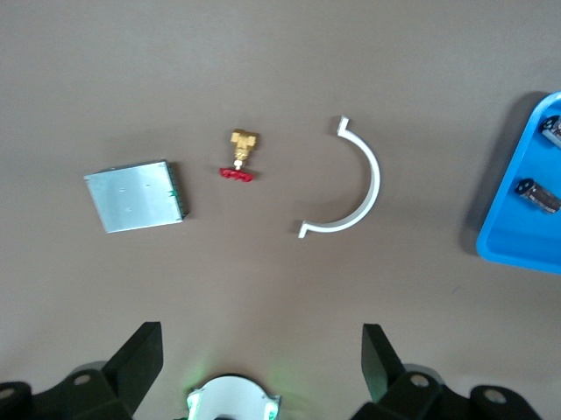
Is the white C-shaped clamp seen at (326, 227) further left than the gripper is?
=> no
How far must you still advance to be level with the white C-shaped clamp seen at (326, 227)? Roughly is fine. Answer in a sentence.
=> In the pointing direction, the distance still to close between the jaws and the white C-shaped clamp seen at (326, 227) is 38 centimeters.
